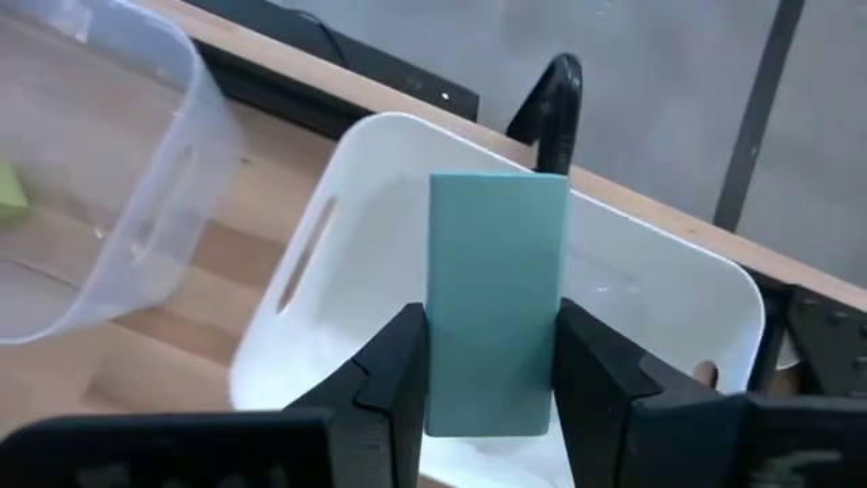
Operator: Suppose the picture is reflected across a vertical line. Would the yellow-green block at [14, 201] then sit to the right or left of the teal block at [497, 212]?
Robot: right
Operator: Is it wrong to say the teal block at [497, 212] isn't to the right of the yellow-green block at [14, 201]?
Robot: yes
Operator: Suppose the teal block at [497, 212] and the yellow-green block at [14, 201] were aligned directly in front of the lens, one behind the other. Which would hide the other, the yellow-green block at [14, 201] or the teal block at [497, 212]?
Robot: the teal block
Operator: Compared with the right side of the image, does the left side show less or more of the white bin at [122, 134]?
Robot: more
